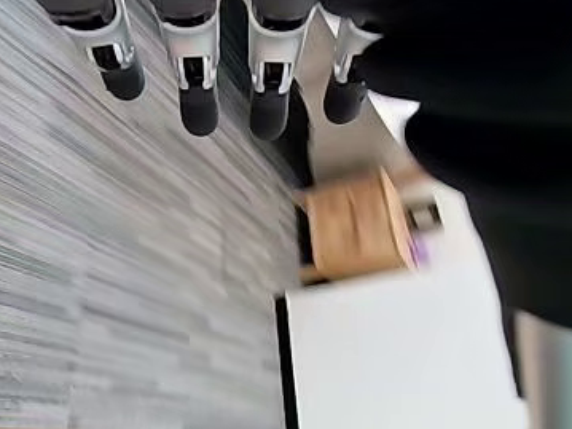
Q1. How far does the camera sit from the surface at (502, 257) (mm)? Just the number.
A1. 77

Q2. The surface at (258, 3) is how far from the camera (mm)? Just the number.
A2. 135

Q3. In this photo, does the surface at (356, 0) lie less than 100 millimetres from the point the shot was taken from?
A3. yes

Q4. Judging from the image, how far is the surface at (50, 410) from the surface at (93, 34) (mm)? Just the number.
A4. 914

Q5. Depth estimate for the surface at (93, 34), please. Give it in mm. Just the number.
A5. 128

